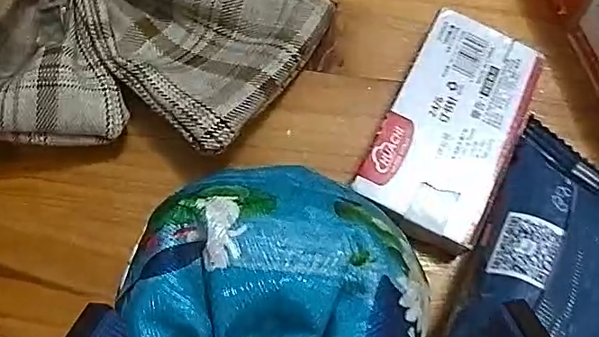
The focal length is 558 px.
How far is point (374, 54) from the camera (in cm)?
18.1
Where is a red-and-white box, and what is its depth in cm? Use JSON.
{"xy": [446, 129], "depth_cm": 15.7}
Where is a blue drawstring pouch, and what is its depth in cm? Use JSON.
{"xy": [275, 273], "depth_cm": 12.3}
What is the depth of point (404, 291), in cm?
13.0
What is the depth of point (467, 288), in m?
0.14
